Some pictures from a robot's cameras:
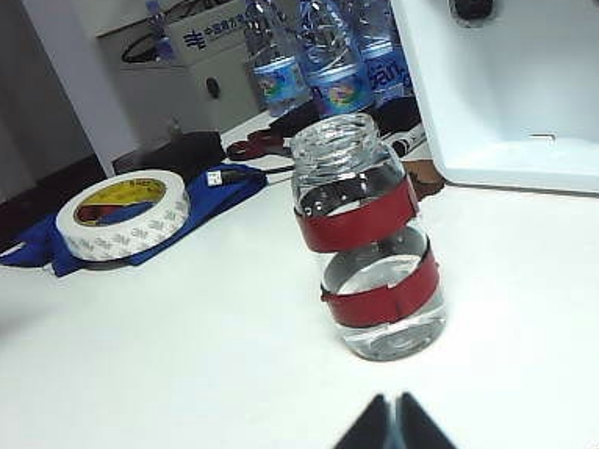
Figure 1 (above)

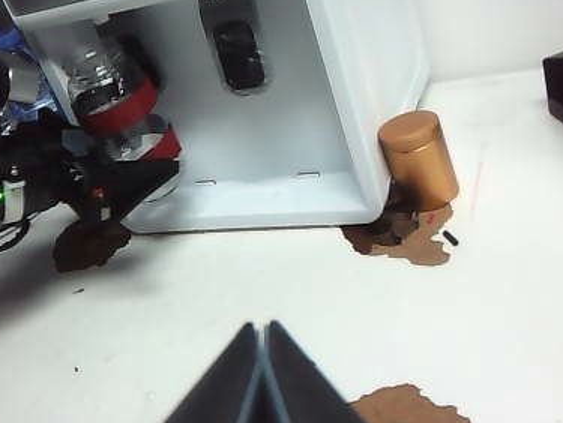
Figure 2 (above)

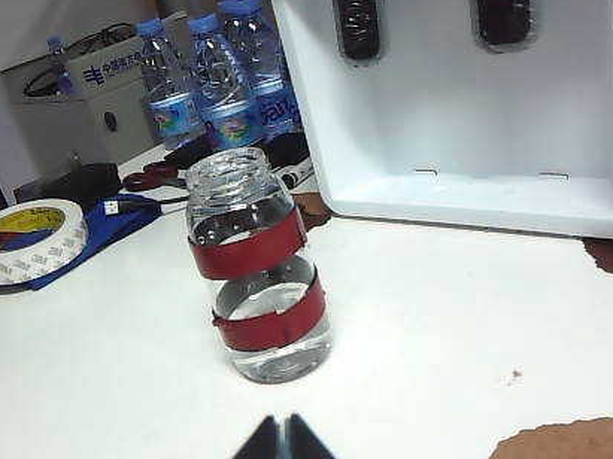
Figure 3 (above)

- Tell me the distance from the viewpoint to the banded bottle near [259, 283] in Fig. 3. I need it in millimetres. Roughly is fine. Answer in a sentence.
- Its depth is about 371 mm.
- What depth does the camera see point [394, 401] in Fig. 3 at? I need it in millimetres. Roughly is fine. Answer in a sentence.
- It's 359 mm away.
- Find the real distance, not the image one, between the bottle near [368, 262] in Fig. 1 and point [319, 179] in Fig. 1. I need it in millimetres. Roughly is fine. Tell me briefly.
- roughly 51 mm
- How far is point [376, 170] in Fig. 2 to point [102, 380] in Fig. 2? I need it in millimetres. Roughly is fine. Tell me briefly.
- Close to 252 mm.
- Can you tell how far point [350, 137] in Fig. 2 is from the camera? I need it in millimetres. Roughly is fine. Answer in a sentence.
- I'd say 506 mm.
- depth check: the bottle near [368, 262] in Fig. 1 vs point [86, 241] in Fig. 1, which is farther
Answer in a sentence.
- My answer is point [86, 241] in Fig. 1.
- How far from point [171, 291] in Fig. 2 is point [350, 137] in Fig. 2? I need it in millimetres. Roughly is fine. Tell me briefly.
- About 189 mm.
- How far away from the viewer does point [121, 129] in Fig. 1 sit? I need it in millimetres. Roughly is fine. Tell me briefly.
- Maybe 2600 mm.
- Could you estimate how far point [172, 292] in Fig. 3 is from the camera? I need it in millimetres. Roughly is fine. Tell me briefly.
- Around 540 mm.
